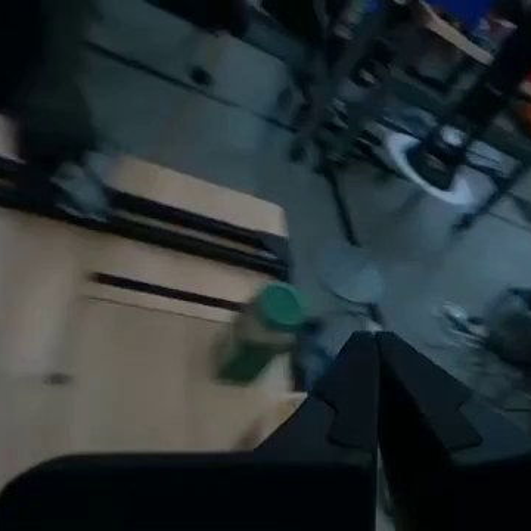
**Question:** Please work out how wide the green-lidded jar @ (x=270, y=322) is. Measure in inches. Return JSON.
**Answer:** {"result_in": 1.9}

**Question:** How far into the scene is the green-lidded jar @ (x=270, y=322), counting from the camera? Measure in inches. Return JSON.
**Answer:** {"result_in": 15.0}

